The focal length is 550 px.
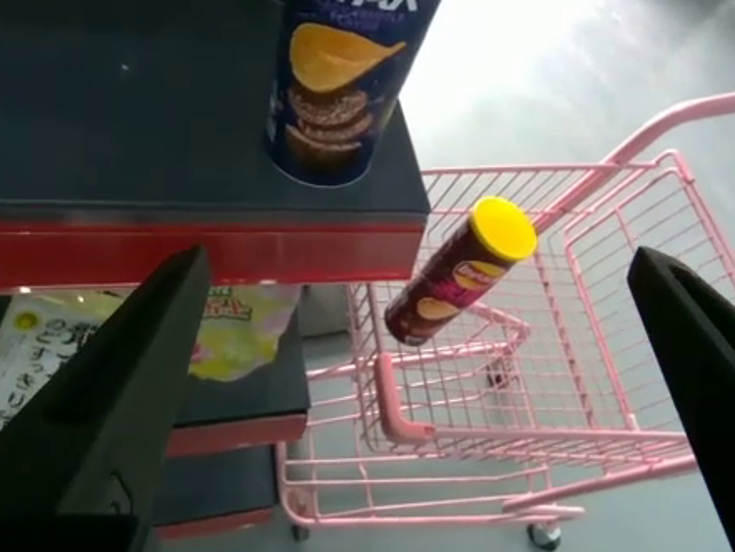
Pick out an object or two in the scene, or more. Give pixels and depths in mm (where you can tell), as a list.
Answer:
- yellow lid (505, 230): 508 mm
- dark blue can (343, 74): 251 mm
- pink wire cart (575, 313)

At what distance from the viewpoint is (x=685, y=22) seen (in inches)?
100.85

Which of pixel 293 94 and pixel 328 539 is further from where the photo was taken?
pixel 328 539

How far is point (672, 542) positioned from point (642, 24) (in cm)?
215.0

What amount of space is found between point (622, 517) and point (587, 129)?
4.239 feet

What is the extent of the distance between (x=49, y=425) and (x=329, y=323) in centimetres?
116.4

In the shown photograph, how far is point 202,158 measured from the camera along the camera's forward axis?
0.307m

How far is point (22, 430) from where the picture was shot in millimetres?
78

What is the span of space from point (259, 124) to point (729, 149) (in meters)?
2.388

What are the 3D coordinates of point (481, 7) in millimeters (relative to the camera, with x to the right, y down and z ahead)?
(444, -1030, 2143)

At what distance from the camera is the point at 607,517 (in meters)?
1.243

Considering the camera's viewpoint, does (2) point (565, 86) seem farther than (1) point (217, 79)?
Yes

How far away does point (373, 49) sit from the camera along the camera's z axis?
0.787ft

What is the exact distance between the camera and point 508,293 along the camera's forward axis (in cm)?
144.3

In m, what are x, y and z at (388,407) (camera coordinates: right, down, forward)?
(0.020, 0.115, 0.483)

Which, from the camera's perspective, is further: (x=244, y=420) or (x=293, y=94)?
(x=244, y=420)

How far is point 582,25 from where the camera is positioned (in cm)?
228.8

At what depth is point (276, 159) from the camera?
0.312m
